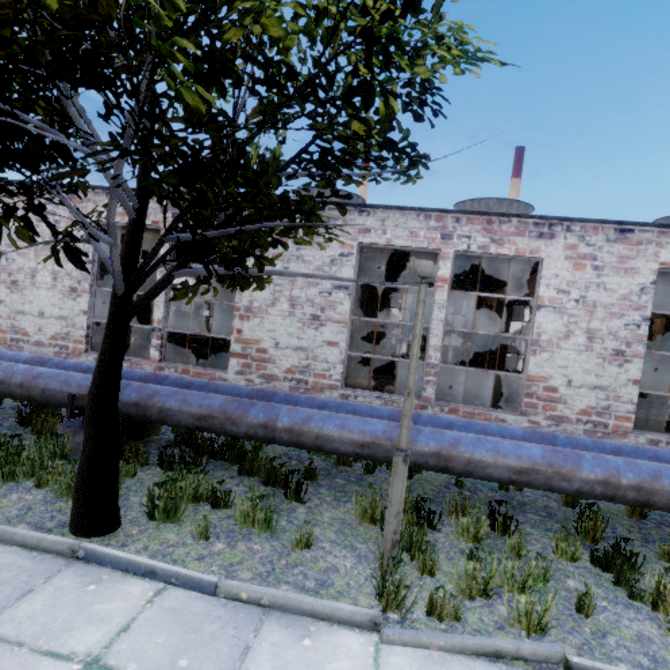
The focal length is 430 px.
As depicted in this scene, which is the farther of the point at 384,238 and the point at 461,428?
the point at 384,238

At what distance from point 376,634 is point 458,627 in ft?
2.61

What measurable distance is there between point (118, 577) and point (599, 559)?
5.30m

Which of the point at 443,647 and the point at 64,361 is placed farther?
the point at 64,361

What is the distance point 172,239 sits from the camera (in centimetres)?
448

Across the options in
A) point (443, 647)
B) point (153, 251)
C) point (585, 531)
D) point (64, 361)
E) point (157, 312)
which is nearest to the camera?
point (443, 647)

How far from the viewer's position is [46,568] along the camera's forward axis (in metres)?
4.03

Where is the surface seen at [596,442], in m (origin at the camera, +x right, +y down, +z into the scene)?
(3.87, 1.60, 6.37)

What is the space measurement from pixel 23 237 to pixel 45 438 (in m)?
3.26

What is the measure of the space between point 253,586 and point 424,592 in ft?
5.71

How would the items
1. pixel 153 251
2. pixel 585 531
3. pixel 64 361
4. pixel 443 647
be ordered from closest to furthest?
pixel 443 647 < pixel 153 251 < pixel 585 531 < pixel 64 361

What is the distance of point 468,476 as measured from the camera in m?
5.66

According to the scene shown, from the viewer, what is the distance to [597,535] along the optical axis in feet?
18.8

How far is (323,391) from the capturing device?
9.34m

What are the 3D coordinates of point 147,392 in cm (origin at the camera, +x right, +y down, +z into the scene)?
(-281, 87, 648)

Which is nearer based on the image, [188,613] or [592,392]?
[188,613]

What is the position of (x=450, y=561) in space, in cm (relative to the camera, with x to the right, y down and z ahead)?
(134, 263, 497)

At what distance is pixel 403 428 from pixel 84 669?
10.6 feet

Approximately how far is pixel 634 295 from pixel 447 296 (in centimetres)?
342

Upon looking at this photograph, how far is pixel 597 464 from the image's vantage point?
17.6 ft

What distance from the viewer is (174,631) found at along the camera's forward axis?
3.43 meters

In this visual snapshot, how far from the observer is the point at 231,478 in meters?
6.63

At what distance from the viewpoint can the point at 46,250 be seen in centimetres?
1053
